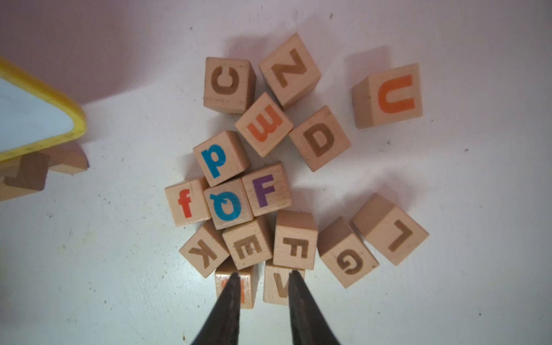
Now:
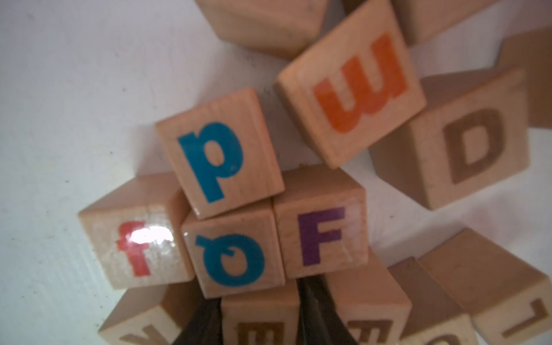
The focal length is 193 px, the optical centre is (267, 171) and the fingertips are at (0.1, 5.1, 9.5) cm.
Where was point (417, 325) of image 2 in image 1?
[329, 246]
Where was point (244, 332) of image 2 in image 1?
[239, 248]
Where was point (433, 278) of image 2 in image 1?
[347, 223]
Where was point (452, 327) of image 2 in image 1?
[348, 244]
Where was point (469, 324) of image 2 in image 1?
[358, 241]
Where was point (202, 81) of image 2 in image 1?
[212, 130]
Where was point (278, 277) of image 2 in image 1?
[248, 214]
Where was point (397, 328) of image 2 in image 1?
[312, 246]
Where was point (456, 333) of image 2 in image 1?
[352, 248]
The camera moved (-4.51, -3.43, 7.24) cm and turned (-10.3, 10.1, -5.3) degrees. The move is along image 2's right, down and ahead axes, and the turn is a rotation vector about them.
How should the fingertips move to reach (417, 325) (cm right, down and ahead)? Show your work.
In image 1: (329, 246)
Lens distortion: small
With the camera's turn undone = (329, 246) rotated by (10.3, -10.1, 5.3) degrees = (286, 210)
Shift in x = 286 - 417 = -131 px
Pixels from centre = 286 - 267 = 19 px
Depth = (focal length * move right - pixels from centre * move ahead) / shift = (193 * (-4.51) - 19 * 7.24) / (-131) = (-870.43 - 137.56) / (-131) = -1007.99 / (-131) = 7.7 cm
Right of the camera ≈ 6.0 cm
Down from the camera ≈ 5.7 cm
From the fingertips = (right, down, depth) - fingertips = (6.0, 5.7, 7.7) - (0.1, 5.1, 9.5) = (5.9, 0.6, -1.8) cm
If I closed now, would that point be between the fingertips? no
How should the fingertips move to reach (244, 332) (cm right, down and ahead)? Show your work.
In image 1: (239, 248)
Lens distortion: small
With the camera's turn undone = (239, 248) rotated by (10.3, -10.1, 5.3) degrees = (200, 208)
Shift in y = 208 - 332 = -124 px
Pixels from centre = 208 - 171 = 37 px
Depth = (focal length * move down - pixels from centre * move ahead) / shift = (193 * (-3.43) - 37 * 7.24) / (-124) = (-661.99 - 267.88) / (-124) = -929.87 / (-124) = 7.5 cm
Right of the camera ≈ -0.9 cm
Down from the camera ≈ 5.8 cm
From the fingertips = (right, down, depth) - fingertips = (-0.9, 5.8, 7.5) - (0.1, 5.1, 9.5) = (-1.0, 0.7, -2.0) cm
If I closed now, would that point be between the fingertips? yes
